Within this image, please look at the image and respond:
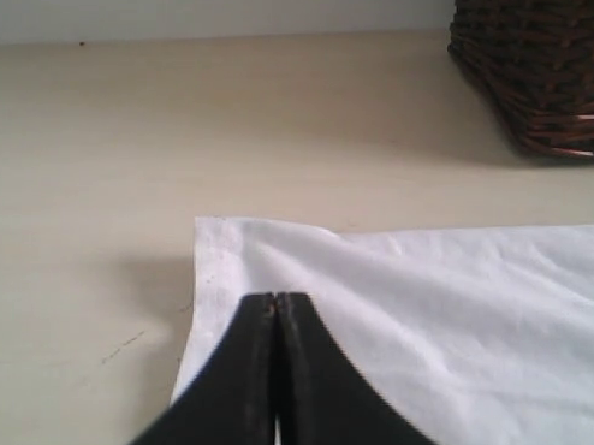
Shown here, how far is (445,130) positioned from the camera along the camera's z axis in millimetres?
487

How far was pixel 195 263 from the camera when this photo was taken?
35.7 cm

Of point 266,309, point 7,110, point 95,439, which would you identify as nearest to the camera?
point 266,309

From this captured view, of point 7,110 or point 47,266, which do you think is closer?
point 47,266

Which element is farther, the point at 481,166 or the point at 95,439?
the point at 481,166

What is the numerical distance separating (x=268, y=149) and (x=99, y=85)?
21.0 cm

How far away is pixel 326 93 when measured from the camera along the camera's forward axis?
54.4 cm

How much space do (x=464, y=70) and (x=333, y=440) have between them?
21.65 inches

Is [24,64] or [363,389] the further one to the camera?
[24,64]

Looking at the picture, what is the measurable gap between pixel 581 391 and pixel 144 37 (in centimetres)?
54.6

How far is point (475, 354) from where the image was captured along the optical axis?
30.5 centimetres

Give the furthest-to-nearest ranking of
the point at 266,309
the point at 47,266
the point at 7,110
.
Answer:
the point at 7,110 > the point at 47,266 > the point at 266,309

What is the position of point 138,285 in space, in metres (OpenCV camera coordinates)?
(-0.095, 0.038, 0.356)

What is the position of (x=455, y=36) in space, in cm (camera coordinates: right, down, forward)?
(15.4, -18.1, 57.6)

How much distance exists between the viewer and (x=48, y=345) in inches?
12.66

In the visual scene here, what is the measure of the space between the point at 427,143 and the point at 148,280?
0.245 m

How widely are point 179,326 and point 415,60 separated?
38.7 cm

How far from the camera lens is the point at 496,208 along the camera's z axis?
40.8cm

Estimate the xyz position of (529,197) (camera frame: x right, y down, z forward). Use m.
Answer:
(0.159, -0.017, 0.417)

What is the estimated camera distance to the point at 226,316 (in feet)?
1.062

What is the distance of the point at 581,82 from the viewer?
1.308 ft

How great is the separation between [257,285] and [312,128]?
195mm

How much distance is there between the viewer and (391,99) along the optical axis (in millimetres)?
531
